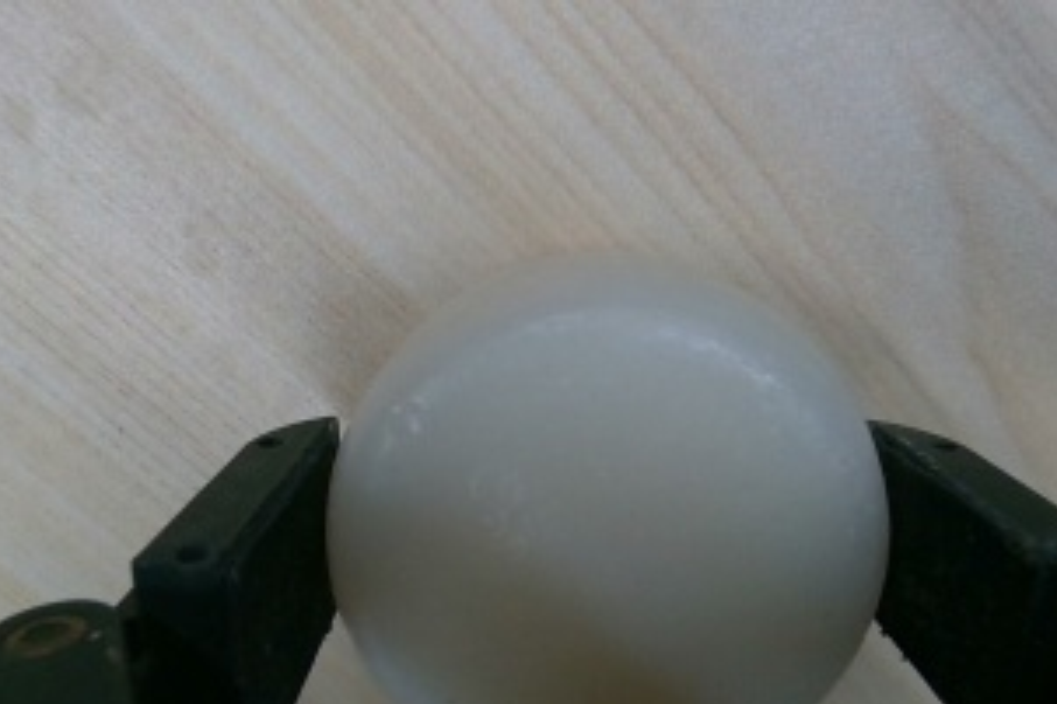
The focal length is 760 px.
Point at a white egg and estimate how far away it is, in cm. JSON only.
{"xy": [610, 502], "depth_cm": 7.8}
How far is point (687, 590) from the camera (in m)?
0.080
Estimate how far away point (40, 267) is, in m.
0.110
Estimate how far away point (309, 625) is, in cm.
8.3
